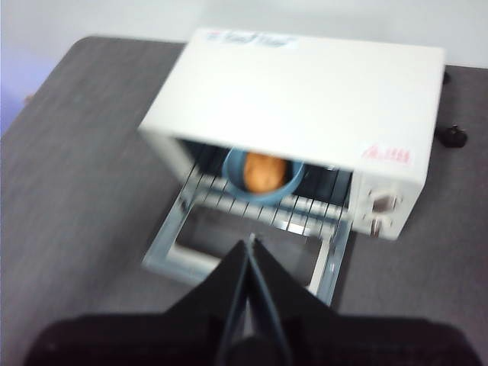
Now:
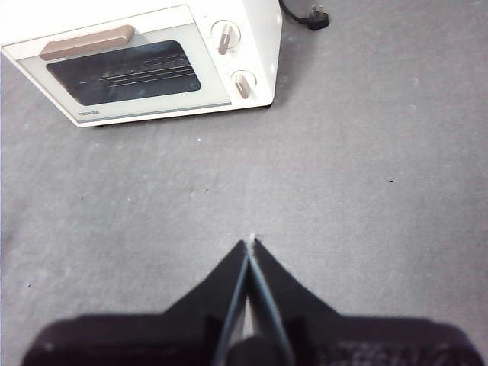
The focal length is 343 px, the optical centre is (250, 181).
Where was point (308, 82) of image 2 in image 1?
[431, 215]
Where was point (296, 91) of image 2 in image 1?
[417, 220]
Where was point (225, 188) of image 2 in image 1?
hidden
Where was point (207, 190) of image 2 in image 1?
hidden
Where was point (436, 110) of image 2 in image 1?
out of view
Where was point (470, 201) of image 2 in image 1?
out of view
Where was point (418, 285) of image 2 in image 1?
out of view
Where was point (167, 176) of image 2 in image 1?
hidden
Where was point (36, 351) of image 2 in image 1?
on the gripper
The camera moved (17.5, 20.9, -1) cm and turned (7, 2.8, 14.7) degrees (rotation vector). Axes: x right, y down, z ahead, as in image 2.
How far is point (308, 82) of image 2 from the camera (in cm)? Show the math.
Same point in image 1: (431, 215)
Lens distortion: small
With the camera's turn undone = (431, 215) rotated by (-7, -2.8, -14.7) degrees = (420, 211)
Parallax in y = 211 - 82 = 129 px
Pixels from centre = 211 - 181 = 30 px
Depth = (focal length * move down - pixels from centre * move ahead) / parallax = (343 * 20.9 - 30 * (-1)) / 129 = (7168.7 - (-30)) / 129 = 7198.7 / 129 = 55.8 cm
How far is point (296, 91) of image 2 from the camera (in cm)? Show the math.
Same point in image 1: (417, 220)
Lens distortion: small
With the camera's turn undone = (417, 220) rotated by (-7, -2.8, -14.7) degrees = (409, 220)
Parallax in y = 220 - 91 = 129 px
Pixels from centre = 220 - 181 = 39 px
Depth = (focal length * move down - pixels from centre * move ahead) / parallax = (343 * 20.9 - 39 * (-1)) / 129 = (7168.7 - (-39)) / 129 = 7207.7 / 129 = 55.9 cm
